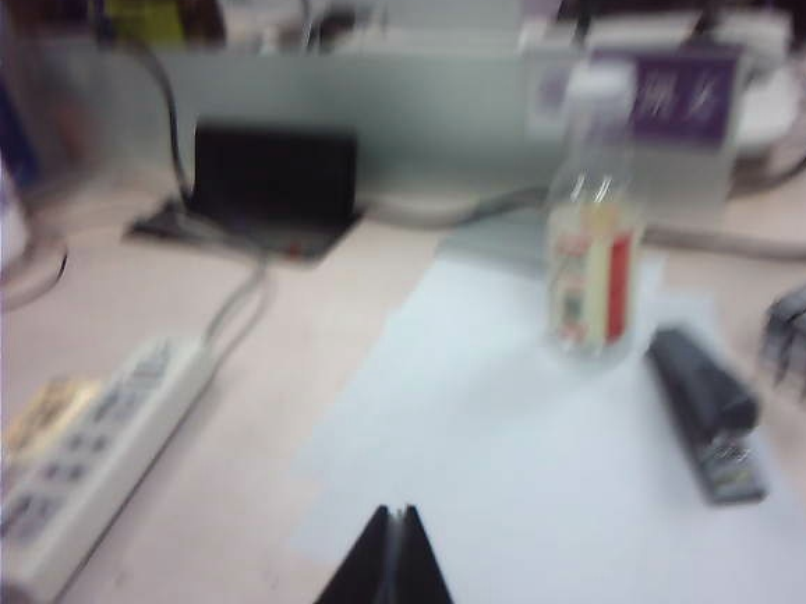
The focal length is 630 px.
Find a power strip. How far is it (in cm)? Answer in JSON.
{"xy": [70, 495], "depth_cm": 37.3}
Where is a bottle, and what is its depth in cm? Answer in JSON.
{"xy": [593, 235], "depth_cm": 41.2}
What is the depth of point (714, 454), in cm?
38.0
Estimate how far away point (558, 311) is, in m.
0.459
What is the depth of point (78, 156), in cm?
91.6
